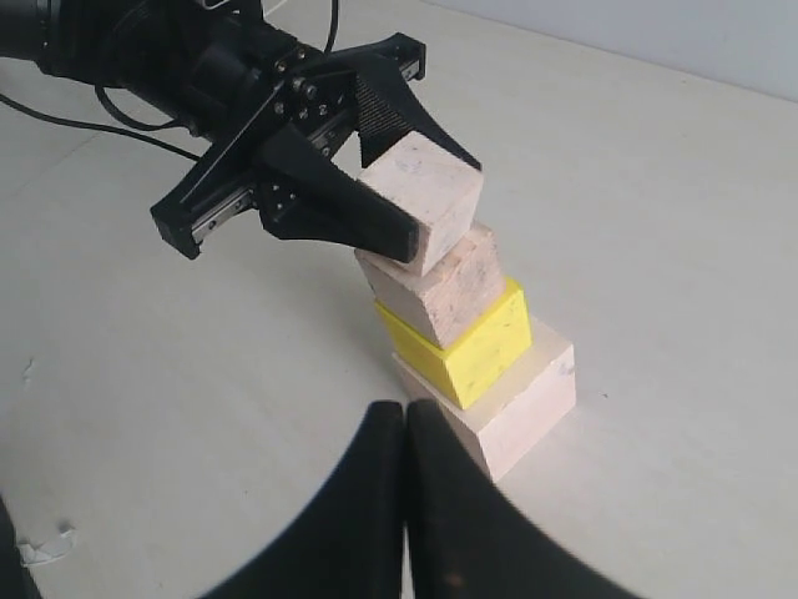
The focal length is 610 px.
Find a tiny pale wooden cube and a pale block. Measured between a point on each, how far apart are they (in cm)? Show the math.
Tiny pale wooden cube: pixel (442, 302), depth ≈ 29.3 cm
Pale block: pixel (417, 175), depth ≈ 25.5 cm
Difference in the image plane ≈ 5.6 cm
Depth difference = 29.3 - 25.5 = 3.8 cm
Distance = sqrt(difference in the image plane^2 + depth difference^2) = sqrt(5.6^2 + 3.8^2) = 6.8 cm
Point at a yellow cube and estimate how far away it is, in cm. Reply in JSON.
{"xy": [464, 368], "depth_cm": 33.2}
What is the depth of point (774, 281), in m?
0.451
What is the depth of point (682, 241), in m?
0.492
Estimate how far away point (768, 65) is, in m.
0.553
